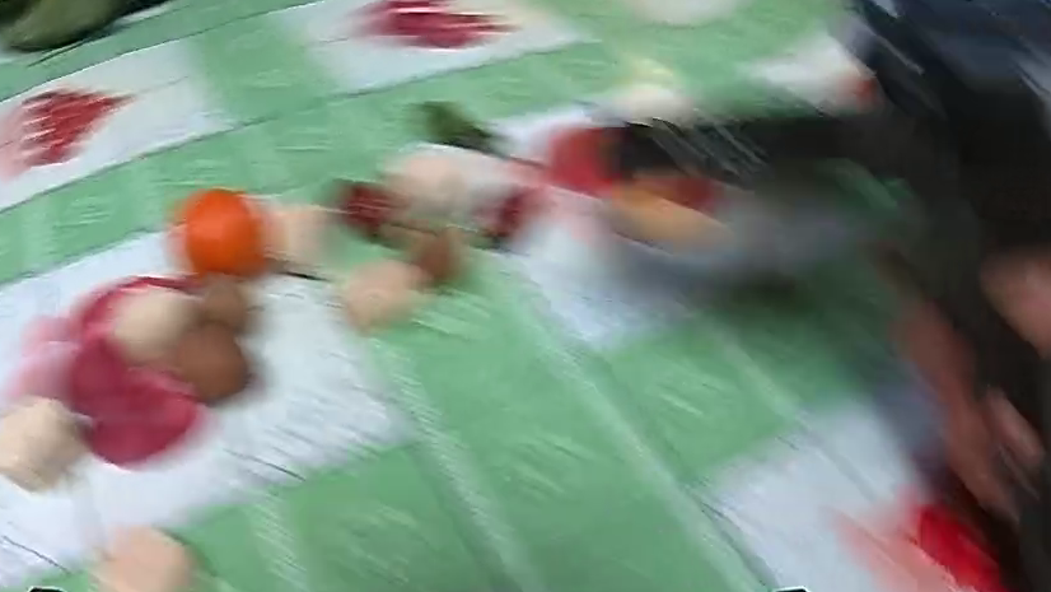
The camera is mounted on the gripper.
> Do you know how wide the orange at pixel x=220, y=233 is (inches)?
approx. 1.2 in
> please estimate depth for the orange at pixel x=220, y=233
(in inches)
approx. 9.8 in
> Give me the depth of the beige cut chunk at pixel x=36, y=446. (in inches)
approx. 8.0 in
